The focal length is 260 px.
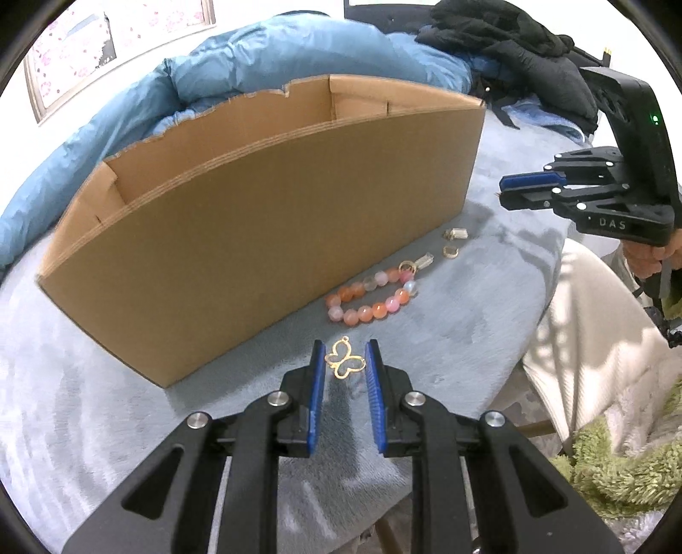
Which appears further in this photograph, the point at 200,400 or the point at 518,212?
the point at 518,212

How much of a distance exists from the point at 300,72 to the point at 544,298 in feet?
1.726

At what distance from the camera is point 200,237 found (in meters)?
0.094

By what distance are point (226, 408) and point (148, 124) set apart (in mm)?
682

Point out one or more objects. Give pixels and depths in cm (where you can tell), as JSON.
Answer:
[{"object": "cardboard box", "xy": [264, 204], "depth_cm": 10.4}, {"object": "green fuzzy blanket", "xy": [617, 477]}, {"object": "orange-pink bead bracelet", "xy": [368, 295]}]

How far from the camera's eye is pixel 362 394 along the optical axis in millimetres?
133

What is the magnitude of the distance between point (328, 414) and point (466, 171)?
21.1cm

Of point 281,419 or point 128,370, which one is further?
point 128,370

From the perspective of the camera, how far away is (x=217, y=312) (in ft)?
0.416

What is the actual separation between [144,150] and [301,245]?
9.13 inches

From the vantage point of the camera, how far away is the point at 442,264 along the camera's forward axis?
0.191 m

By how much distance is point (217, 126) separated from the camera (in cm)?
22.9

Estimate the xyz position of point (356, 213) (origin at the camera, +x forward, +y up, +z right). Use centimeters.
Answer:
(14.3, 4.1, 0.9)

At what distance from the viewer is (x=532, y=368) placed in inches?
9.32

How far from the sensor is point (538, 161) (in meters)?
0.344

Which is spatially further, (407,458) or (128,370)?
(128,370)

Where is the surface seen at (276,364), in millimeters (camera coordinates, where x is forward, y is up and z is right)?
(148, -46, -38)

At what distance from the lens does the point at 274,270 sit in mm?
134
